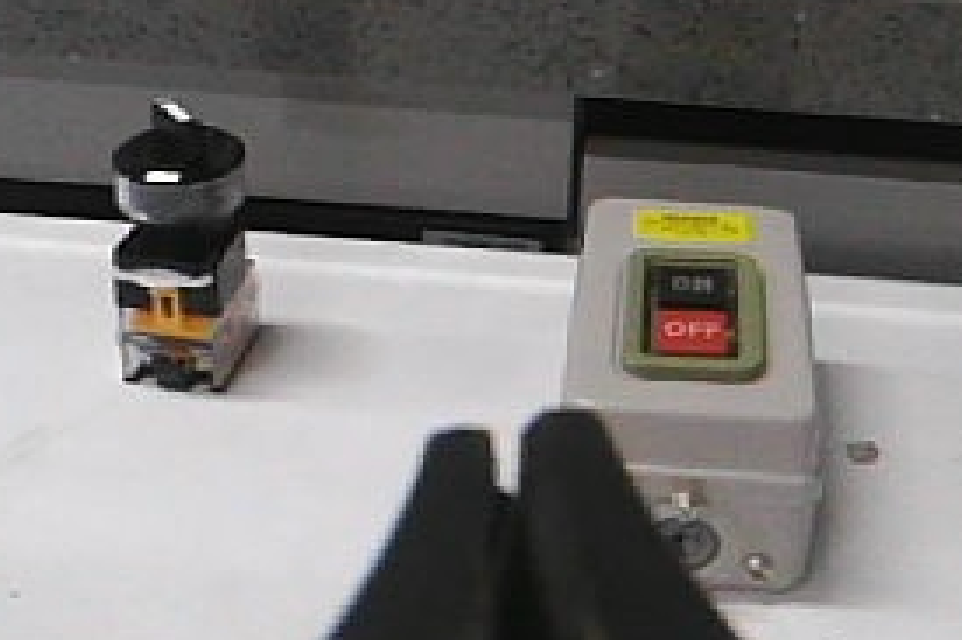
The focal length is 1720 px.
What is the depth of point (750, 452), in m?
0.38
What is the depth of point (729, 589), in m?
0.39
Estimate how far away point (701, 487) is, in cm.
38.0
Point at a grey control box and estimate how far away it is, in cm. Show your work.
Location: (694, 330)
Edges: (564, 395), (813, 395)
Apparent size = 813 - 564 = 249 px
Actual size ≈ 5.5 cm
Depth = focal length · actual size / apparent size = 1720 · 5.5 / 249 = 38.0 cm
